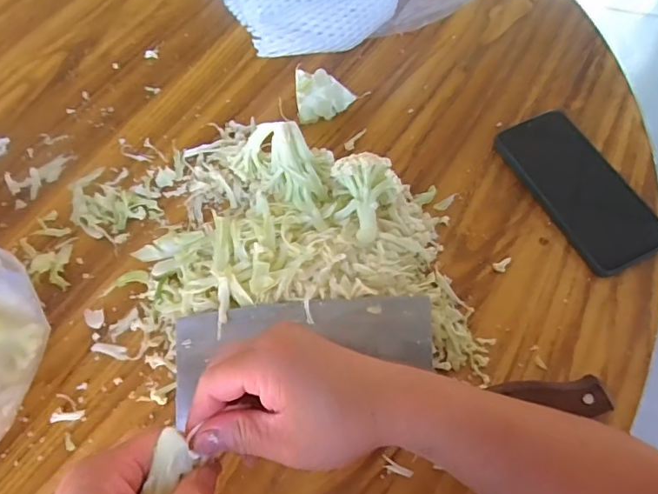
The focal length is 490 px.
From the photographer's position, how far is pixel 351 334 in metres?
0.367

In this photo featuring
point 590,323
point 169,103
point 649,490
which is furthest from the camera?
point 169,103

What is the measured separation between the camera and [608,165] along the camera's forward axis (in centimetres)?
42.4

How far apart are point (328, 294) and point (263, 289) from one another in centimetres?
4.9

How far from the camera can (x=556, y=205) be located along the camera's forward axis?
406 mm

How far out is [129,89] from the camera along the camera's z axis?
521 mm

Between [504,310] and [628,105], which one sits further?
[628,105]

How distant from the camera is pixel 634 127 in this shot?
17.64 inches

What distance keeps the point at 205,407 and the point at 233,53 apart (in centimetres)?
39.8

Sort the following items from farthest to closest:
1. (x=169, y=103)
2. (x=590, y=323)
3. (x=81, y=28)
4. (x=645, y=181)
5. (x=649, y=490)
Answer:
(x=81, y=28) > (x=169, y=103) > (x=645, y=181) > (x=590, y=323) > (x=649, y=490)

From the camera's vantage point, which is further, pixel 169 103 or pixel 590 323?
pixel 169 103

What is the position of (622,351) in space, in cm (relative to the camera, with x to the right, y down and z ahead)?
(21.8, 7.8, 35.9)

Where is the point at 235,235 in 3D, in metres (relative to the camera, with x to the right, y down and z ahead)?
(-0.075, -0.010, 0.400)

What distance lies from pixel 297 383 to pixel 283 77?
0.359 meters

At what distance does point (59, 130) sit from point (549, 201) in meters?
0.471

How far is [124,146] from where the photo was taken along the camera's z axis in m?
0.485

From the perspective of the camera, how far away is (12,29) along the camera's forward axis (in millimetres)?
574

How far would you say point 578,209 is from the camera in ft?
1.313

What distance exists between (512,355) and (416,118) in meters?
0.240

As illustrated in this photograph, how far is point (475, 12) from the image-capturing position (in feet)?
1.749

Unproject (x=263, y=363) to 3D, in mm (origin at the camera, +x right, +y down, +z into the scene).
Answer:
(-33, 59, 250)

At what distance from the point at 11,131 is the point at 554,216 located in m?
0.524

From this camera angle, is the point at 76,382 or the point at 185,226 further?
the point at 185,226
